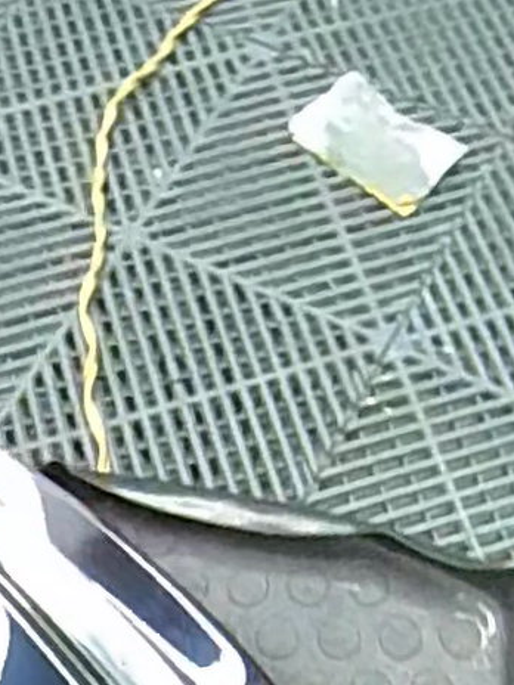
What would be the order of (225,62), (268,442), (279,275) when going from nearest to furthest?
1. (268,442)
2. (279,275)
3. (225,62)

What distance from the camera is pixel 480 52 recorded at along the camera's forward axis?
797 mm

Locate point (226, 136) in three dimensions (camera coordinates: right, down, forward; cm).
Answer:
(-2.1, -14.7, 75.8)

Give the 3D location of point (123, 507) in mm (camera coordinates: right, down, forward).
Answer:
(-76, 94, 566)

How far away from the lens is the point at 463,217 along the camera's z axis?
0.713m

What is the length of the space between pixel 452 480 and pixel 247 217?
24.0 centimetres

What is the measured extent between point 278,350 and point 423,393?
0.100 meters

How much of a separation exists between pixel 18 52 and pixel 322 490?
0.445m

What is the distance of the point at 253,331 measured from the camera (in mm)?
677

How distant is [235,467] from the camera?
62.9cm

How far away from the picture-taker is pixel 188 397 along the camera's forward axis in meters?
0.650

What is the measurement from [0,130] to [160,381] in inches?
9.94

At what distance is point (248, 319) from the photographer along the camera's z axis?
68.2cm

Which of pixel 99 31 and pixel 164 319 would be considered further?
pixel 99 31

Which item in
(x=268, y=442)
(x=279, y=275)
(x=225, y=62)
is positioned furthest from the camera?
(x=225, y=62)

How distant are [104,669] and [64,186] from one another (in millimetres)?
405

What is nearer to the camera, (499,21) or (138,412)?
(138,412)

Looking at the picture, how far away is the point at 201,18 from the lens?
0.827 m

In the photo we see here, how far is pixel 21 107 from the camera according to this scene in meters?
0.793

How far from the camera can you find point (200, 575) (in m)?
0.558

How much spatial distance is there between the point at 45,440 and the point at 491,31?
46.8 cm

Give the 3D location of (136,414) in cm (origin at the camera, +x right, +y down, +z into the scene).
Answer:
(-7.7, 4.7, 64.2)
